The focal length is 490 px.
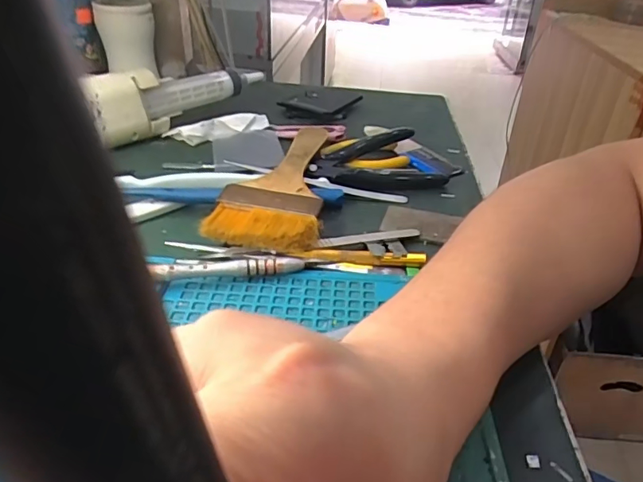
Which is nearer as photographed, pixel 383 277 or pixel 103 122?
pixel 383 277

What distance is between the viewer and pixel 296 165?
1.163ft

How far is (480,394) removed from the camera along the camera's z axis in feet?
0.51

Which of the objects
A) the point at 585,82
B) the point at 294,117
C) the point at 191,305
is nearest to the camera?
the point at 191,305

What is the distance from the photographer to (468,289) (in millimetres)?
182

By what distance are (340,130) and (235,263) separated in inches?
8.53

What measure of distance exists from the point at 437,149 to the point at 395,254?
176 millimetres

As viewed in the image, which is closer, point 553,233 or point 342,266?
point 553,233

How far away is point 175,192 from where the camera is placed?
1.090ft

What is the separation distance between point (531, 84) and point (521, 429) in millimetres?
949

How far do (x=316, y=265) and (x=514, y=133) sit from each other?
3.386ft

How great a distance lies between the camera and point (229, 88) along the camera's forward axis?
0.47 metres

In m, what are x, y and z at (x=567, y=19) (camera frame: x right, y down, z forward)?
(0.464, -0.418, 0.894)

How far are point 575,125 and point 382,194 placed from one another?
0.62 meters

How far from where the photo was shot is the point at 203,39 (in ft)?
1.79

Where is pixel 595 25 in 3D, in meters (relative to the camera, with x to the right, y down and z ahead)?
(0.525, -0.412, 0.902)

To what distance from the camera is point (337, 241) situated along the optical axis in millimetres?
299

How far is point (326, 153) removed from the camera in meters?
0.39

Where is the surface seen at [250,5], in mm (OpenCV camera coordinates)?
(-165, -557, 1198)

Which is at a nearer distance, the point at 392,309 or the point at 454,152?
the point at 392,309

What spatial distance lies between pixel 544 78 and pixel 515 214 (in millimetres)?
871

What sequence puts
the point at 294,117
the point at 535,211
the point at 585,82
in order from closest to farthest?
the point at 535,211
the point at 294,117
the point at 585,82

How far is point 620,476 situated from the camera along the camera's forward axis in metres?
0.98
